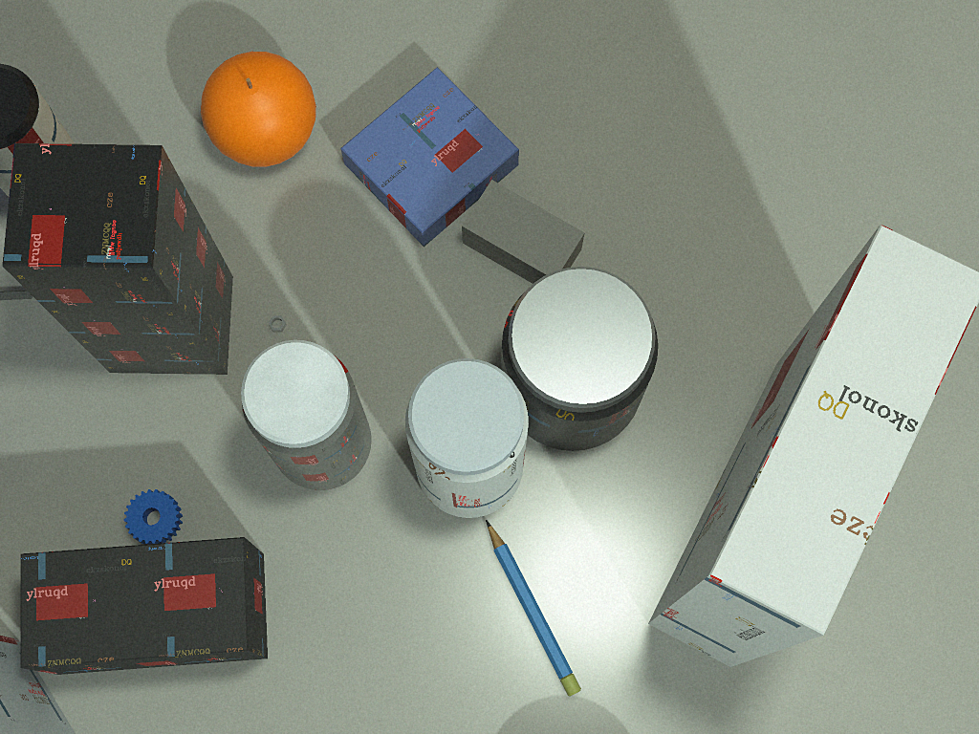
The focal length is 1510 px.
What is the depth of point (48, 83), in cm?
100.4
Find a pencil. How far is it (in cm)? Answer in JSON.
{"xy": [533, 614], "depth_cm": 91.0}
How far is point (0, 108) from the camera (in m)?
0.856
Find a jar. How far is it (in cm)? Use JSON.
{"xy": [467, 437], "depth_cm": 79.0}
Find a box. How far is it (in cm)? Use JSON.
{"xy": [142, 606], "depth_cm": 84.3}
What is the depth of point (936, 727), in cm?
90.2
